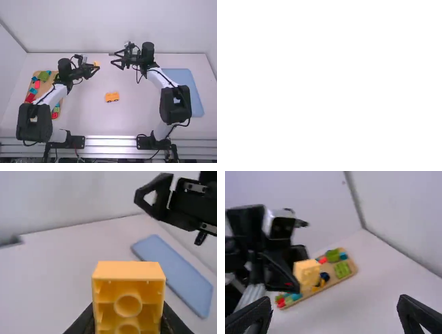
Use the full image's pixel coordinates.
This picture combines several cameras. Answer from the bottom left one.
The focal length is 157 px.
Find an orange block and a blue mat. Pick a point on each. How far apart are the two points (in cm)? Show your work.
Orange block: pixel (130, 270), depth ≈ 7.8 cm
Blue mat: pixel (176, 273), depth ≈ 66.1 cm
Difference in the image plane ≈ 22.3 cm
Depth difference = 66.1 − 7.8 = 58.3 cm
Distance = √(difference in the image plane² + depth difference²) = √(22.3² + 58.3²) = 62.4 cm
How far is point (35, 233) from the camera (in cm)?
43.2
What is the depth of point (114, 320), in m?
0.075
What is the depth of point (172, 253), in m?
0.779
